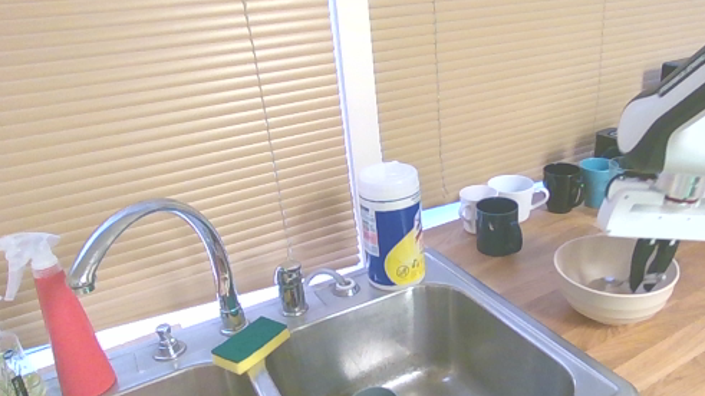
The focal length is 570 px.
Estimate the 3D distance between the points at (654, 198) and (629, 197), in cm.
3.6
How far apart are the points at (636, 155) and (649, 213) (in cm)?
17.1
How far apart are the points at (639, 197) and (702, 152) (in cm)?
15.2
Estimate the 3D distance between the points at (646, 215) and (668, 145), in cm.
18.8
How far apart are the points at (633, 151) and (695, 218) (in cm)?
22.3
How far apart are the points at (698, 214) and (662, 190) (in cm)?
8.1
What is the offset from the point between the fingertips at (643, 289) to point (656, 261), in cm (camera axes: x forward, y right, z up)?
-2.6, 0.9, 4.5
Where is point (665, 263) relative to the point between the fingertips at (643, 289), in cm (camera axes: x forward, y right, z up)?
-3.1, 2.0, 4.3
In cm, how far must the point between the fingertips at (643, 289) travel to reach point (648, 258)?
6.3
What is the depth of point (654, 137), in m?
0.632
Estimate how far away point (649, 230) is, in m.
0.811
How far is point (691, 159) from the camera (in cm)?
65.0
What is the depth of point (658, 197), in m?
0.789
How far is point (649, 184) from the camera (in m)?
0.795
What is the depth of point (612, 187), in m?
0.793
